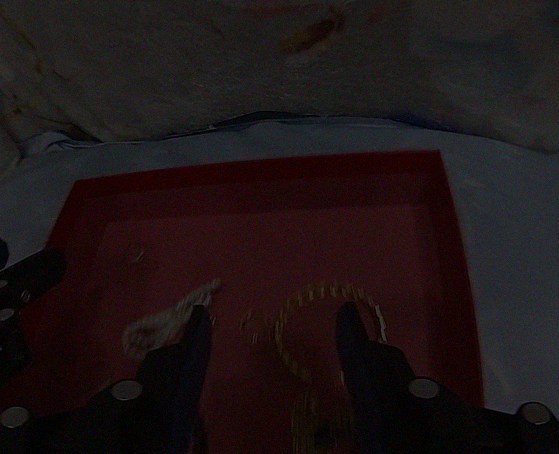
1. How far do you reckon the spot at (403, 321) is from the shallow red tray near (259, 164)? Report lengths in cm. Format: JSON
{"value_cm": 12.0}
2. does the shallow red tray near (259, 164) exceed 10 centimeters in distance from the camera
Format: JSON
{"value": true}
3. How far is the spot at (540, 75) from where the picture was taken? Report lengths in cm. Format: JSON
{"value_cm": 20.0}
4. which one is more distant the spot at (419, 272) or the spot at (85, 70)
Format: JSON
{"value": "spot at (85, 70)"}
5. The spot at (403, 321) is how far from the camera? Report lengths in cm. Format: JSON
{"value_cm": 19.6}
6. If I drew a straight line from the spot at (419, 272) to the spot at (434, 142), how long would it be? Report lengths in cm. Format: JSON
{"value_cm": 10.7}
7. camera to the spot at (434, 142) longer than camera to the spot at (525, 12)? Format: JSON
{"value": true}
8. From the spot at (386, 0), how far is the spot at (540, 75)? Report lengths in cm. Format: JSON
{"value_cm": 11.5}
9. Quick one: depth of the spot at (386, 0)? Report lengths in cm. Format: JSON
{"value_cm": 20.1}
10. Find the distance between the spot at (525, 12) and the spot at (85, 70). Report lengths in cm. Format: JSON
{"value_cm": 36.6}
